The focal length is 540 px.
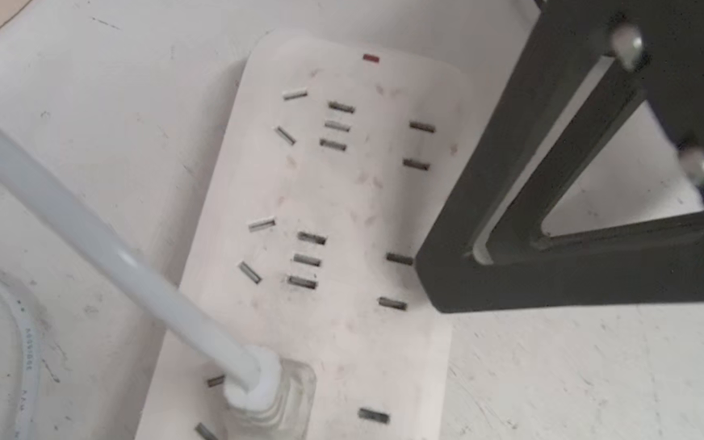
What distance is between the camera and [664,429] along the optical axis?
17.3cm

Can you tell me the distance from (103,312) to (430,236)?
103 mm

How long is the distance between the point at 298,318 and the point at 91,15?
0.142 meters

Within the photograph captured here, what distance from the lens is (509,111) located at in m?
0.113

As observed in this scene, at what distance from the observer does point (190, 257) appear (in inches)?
5.57

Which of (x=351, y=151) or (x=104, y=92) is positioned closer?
(x=351, y=151)

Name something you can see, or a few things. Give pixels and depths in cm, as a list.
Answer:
- white power strip (316, 313): 14.0 cm

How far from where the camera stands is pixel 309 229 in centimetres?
15.0

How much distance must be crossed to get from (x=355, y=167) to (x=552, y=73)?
67 millimetres

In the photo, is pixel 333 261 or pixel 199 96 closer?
pixel 333 261

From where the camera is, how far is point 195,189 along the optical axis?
181 millimetres

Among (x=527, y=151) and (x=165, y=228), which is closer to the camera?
(x=527, y=151)

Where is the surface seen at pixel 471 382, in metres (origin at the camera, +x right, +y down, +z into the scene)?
(0.037, 0.048, 0.169)

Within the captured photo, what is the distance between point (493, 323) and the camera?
7.01 inches

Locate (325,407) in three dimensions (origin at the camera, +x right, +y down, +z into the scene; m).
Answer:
(-0.007, 0.044, 0.131)

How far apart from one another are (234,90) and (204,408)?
113 millimetres

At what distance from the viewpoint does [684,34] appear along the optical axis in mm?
88

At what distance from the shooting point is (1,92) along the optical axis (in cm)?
18.5
